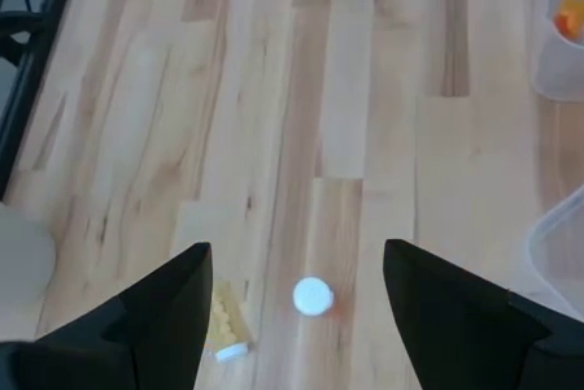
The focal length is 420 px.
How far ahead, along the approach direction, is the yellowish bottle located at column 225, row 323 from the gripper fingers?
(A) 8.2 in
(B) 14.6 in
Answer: (A) 8.2 in
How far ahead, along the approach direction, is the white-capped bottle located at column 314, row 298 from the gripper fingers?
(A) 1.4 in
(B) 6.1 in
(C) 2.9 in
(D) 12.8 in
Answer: (B) 6.1 in
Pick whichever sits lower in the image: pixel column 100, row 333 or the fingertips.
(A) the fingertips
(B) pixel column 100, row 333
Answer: (B) pixel column 100, row 333
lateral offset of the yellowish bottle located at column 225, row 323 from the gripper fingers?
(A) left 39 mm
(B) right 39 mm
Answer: (A) left 39 mm
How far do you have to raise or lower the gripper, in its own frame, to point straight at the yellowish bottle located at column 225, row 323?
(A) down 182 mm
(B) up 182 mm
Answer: (A) down 182 mm
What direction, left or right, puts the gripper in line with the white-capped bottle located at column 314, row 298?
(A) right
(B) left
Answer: (A) right
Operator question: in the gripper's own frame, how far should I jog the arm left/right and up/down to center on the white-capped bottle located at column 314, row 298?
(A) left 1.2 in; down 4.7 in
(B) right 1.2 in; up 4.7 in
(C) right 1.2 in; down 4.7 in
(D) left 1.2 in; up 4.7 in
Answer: (C) right 1.2 in; down 4.7 in
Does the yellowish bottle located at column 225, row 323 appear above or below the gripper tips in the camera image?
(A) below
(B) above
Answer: (A) below
